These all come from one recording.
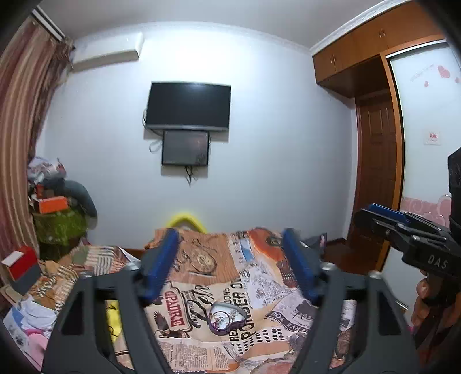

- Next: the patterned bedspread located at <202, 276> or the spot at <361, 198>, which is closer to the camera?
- The patterned bedspread located at <202, 276>
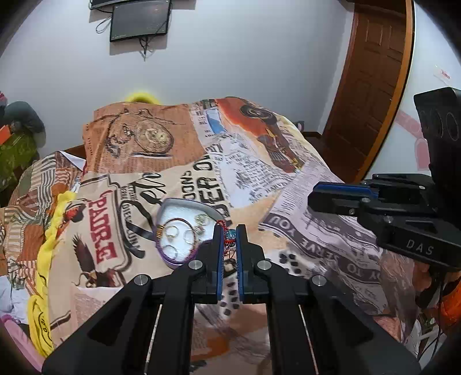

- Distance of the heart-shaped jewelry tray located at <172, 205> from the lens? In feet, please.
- 0.8 ft
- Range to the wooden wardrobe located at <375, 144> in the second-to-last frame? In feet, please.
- 5.1 ft
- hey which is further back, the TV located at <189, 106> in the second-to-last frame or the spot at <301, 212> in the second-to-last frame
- The spot at <301, 212> in the second-to-last frame
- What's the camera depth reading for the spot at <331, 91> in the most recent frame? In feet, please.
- 5.6 ft
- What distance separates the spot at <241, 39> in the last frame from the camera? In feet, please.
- 3.4 ft
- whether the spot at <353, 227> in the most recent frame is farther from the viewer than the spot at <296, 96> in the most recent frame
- No
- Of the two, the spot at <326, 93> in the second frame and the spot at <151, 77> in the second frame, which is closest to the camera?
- The spot at <151, 77> in the second frame
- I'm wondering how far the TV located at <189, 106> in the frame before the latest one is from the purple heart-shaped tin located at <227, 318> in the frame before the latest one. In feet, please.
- 4.9 ft
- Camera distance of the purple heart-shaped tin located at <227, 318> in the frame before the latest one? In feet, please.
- 1.2 ft
